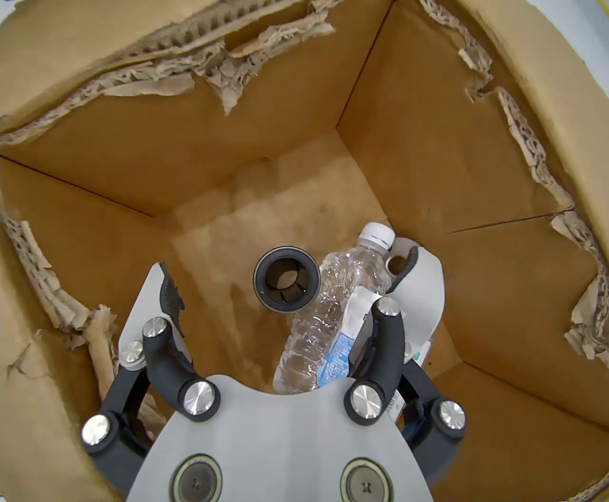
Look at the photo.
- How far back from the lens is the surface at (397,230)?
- 245 mm
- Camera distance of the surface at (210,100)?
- 136 mm
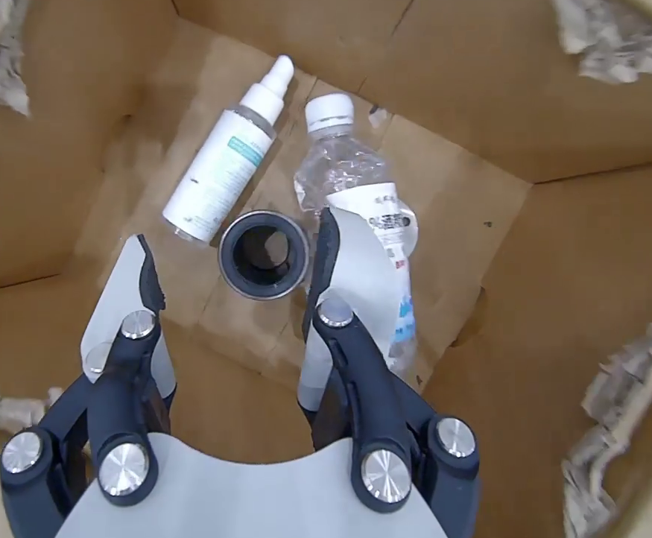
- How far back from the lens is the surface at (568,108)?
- 175 mm
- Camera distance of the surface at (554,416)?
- 180 mm
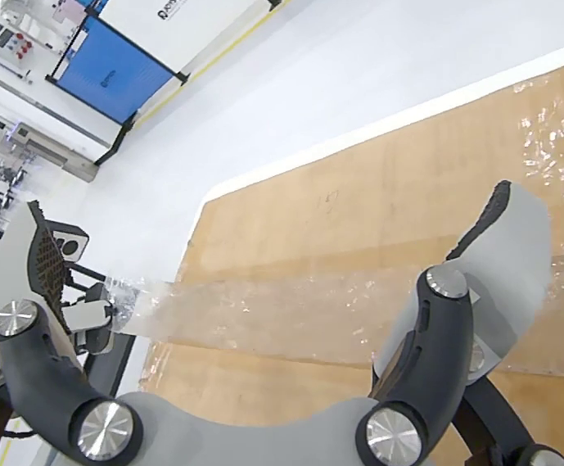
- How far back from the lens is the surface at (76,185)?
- 5040 mm
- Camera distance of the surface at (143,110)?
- 4701 mm
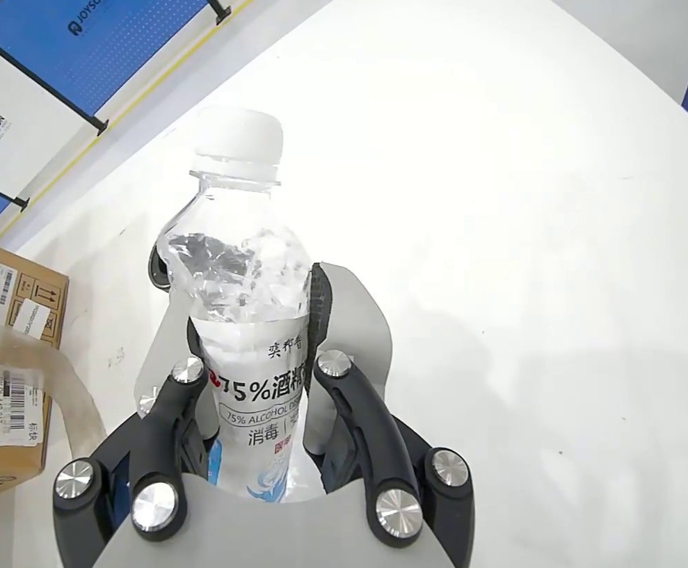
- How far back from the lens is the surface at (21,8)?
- 1754 mm
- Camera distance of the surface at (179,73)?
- 2206 mm
